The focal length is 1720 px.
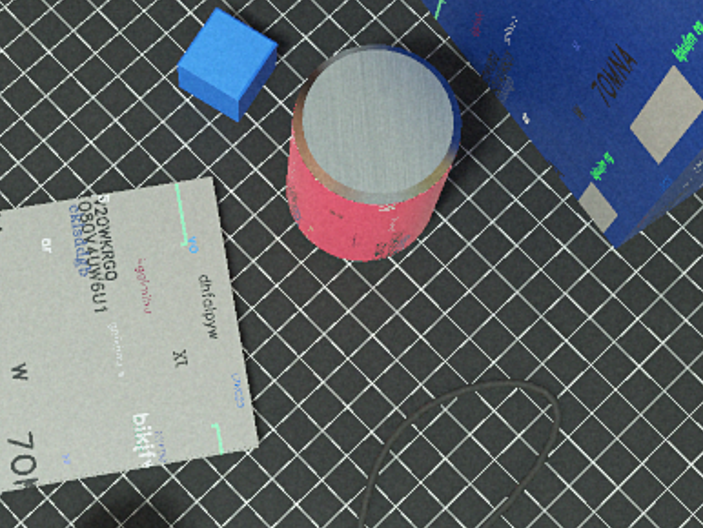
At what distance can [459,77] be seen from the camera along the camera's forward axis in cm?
87.5

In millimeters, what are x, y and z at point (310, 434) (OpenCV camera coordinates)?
(-20, 82, 827)

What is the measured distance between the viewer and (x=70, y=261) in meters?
0.829

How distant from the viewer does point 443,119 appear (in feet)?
2.471

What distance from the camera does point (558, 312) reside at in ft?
2.787

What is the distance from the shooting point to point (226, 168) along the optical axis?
856mm

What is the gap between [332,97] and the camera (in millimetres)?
752

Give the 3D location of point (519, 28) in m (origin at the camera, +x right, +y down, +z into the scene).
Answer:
(0.077, -0.108, 0.790)

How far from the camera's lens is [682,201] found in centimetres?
86.3

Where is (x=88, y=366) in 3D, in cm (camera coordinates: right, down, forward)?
(-12.6, 4.9, 81.7)

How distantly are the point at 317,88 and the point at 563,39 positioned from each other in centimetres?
10.9

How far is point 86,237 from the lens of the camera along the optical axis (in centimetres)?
83.2

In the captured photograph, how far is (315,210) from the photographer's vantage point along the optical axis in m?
0.790
